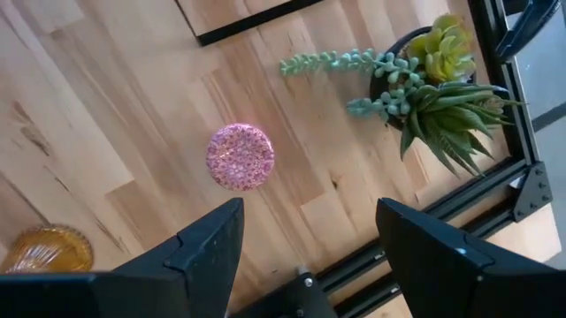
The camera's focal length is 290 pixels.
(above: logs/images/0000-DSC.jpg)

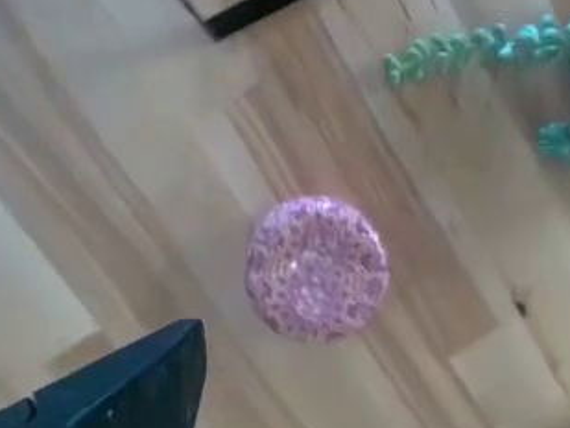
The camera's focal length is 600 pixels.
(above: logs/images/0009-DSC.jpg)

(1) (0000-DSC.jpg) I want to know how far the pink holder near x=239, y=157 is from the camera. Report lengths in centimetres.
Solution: 26.0
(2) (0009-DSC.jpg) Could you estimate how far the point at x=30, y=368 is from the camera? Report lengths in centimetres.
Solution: 30.0
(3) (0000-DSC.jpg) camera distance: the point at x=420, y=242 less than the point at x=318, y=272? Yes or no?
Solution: yes
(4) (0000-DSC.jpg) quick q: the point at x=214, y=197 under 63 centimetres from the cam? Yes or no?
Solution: yes
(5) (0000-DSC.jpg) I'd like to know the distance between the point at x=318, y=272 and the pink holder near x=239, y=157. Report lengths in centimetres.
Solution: 18.3
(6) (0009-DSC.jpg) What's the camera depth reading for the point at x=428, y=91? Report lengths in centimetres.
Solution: 28.2
